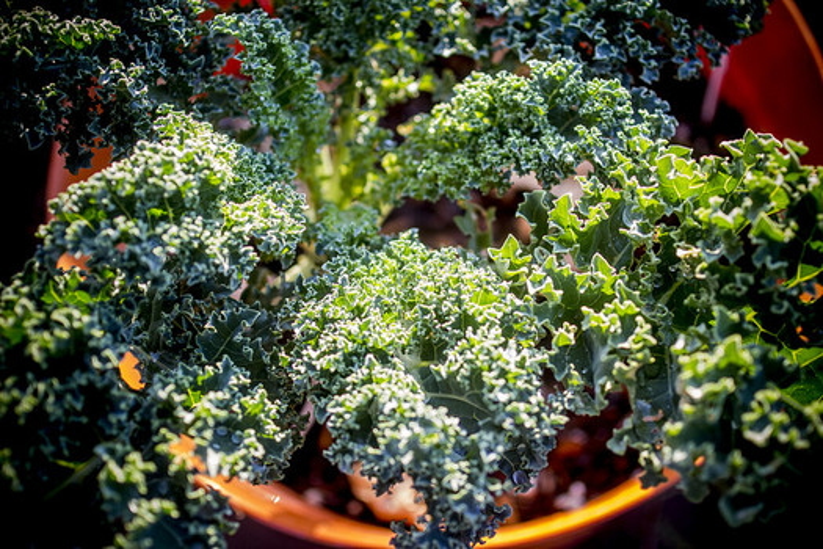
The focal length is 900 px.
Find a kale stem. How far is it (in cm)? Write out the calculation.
Position in the image: (345, 140)
Endpoints: (339, 204), (355, 71)
Apparent size = √((355 − 339)² + (204 − 71)²) = 134 px
True size ≈ 8.2 cm
Distance from the camera = focal length × true size ÷ apparent size = 900 × 8.2 ÷ 134 = 55.1 cm
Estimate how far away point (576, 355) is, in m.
0.423
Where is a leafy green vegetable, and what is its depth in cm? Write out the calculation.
Position in the image: (525, 129)
Endpoints: (397, 157), (660, 101)
Apparent size = √((660 − 397)² + (157 − 101)²) = 269 px
True size ≈ 13.6 cm
Distance from the camera = focal length × true size ÷ apparent size = 900 × 13.6 ÷ 269 = 45.5 cm
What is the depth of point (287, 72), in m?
0.471
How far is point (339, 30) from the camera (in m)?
0.494
